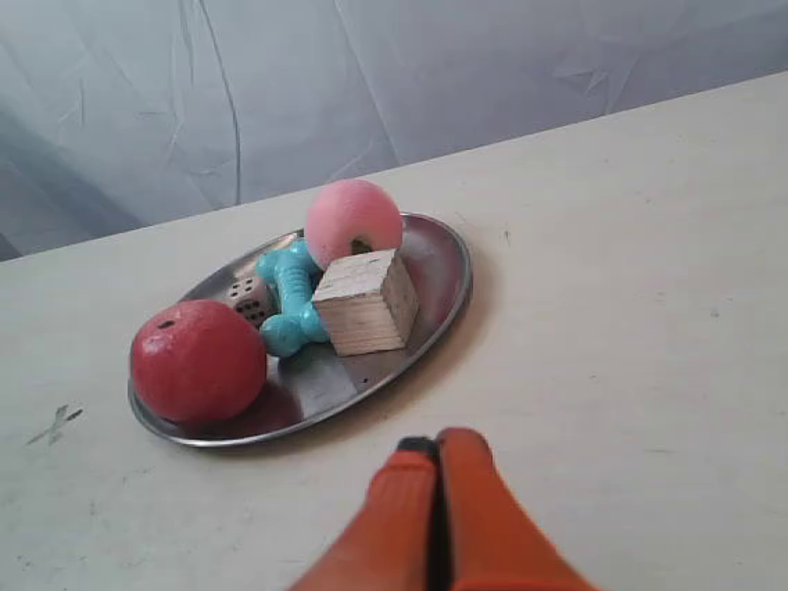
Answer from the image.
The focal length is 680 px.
1. my fingertips and the wooden cube: how far apart? A rough figure will do.
It's 319 millimetres.
2. What distance lies between the steel plate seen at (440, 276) and the tips of the gripper? A rough figure will do.
Distance is 393 millimetres.
3. Left or right of the claw is the turquoise bone?
Left, that's it.
4. Measure the sideways offset of the red apple from the jaws. A rough figure will do.
Probably 144 millimetres to the left.
